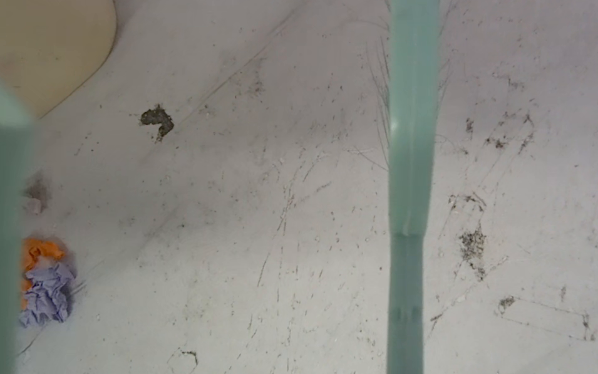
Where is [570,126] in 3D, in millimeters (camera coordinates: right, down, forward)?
(156, -33, 214)

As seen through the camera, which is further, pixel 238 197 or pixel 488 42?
pixel 238 197

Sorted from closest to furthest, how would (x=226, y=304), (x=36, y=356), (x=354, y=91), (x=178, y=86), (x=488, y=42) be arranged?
(x=488, y=42), (x=354, y=91), (x=226, y=304), (x=178, y=86), (x=36, y=356)

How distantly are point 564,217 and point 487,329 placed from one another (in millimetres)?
75

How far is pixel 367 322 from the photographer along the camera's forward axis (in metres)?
0.260

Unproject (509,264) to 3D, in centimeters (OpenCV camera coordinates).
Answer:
(12.1, 4.2, 22.3)

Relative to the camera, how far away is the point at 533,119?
225 mm

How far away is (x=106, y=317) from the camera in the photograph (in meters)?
0.360

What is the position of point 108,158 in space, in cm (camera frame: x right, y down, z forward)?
(-14.3, -2.1, 37.9)

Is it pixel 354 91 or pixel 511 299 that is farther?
pixel 354 91

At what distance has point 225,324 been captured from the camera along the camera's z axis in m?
0.309

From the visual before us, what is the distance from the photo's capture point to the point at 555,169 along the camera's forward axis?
0.708 feet

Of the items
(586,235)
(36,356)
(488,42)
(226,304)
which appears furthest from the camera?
(36,356)

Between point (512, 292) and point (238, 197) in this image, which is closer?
point (512, 292)

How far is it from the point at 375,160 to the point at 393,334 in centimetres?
19.2

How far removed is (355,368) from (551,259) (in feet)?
0.439

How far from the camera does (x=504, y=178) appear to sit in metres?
0.229

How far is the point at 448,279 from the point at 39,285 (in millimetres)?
306

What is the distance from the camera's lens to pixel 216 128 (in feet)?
1.093

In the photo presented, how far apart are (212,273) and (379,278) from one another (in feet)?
0.403

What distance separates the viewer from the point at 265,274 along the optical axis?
29.9 centimetres

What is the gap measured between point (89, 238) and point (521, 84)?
13.34 inches

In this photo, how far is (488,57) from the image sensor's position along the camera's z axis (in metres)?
0.242
